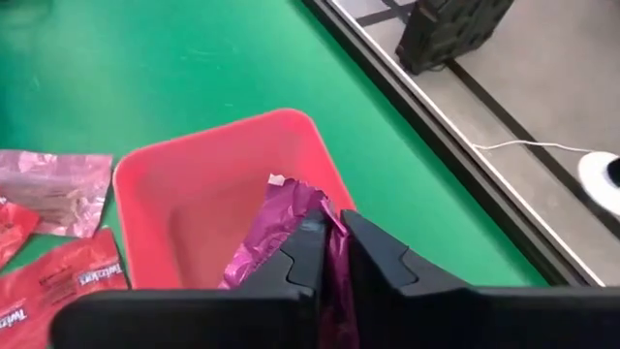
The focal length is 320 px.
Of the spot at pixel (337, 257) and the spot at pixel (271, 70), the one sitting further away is the spot at pixel (271, 70).
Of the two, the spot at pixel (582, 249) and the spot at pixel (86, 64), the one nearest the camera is the spot at pixel (86, 64).
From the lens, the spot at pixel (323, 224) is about 9.1 cm away.
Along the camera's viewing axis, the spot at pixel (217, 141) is 20.8 cm out.
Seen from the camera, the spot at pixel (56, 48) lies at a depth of 30.2 cm.
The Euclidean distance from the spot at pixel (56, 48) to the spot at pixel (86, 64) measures 3.7 cm.
